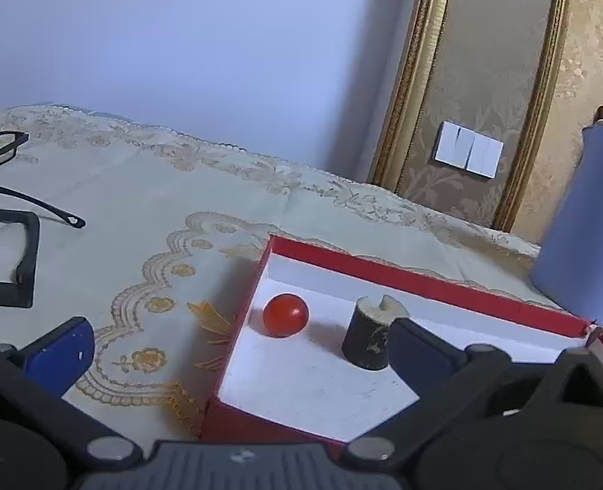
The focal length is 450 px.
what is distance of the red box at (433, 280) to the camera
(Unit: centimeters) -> 33.9
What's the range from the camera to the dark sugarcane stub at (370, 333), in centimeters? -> 25.4
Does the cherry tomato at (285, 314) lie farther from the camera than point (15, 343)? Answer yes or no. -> Yes.
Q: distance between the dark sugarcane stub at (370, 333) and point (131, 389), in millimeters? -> 136
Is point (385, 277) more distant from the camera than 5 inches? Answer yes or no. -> Yes.
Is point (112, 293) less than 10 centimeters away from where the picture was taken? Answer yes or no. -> No.
